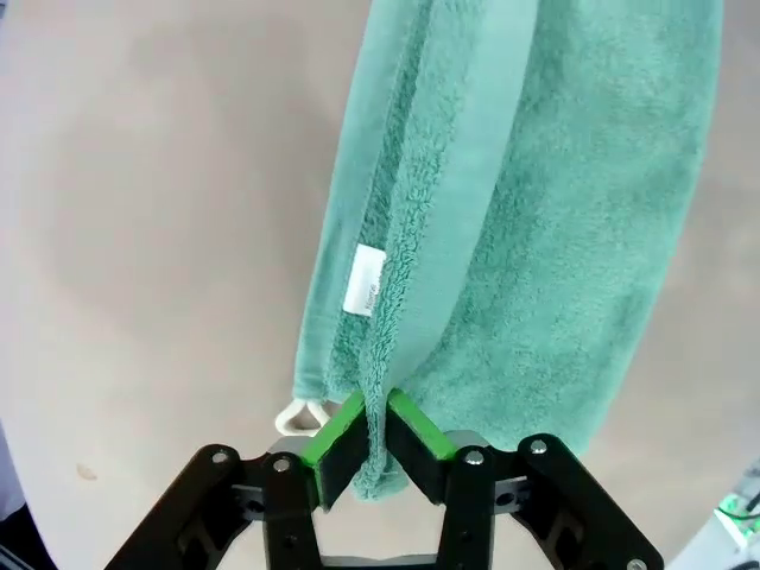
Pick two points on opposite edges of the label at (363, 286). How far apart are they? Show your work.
Actual span ≈ 3.0 cm
Opposite edges: (357, 313), (372, 247)
Span in pixels = √((372 − 357)² + (313 − 247)²) = 68 px
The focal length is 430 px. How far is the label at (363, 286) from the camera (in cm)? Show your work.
Depth = focal length × actual span ÷ span in pixels = 430 × 3.0 ÷ 68 = 19.0 cm
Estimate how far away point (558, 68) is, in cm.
15.0
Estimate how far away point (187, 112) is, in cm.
17.3
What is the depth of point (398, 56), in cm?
15.0
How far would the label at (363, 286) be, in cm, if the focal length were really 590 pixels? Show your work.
Depth = focal length × actual span ÷ span in pixels = 590 × 3.0 ÷ 68 = 26.0 cm
